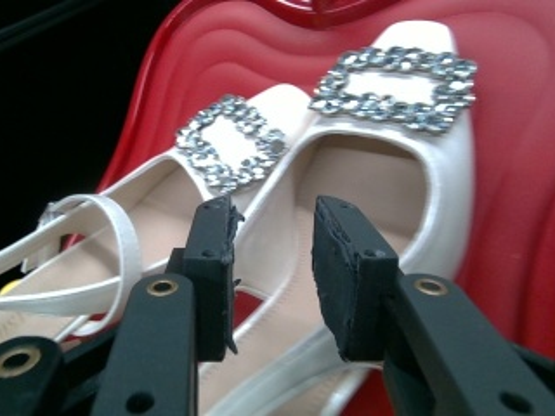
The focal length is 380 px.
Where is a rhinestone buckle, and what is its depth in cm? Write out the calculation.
Location: (429, 117)
Edges: (326, 74), (474, 99)
Apparent span = √((474 − 326)² + (99 − 74)²) = 150 px
Real span ≈ 5.8 cm
Distance from the camera = focal length × real span / apparent span = 380 × 5.8 / 150 = 14.7 cm
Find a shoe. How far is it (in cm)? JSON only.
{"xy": [380, 156], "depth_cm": 17.4}
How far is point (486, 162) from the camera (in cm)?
15.6
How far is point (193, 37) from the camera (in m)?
0.28
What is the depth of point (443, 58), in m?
0.15
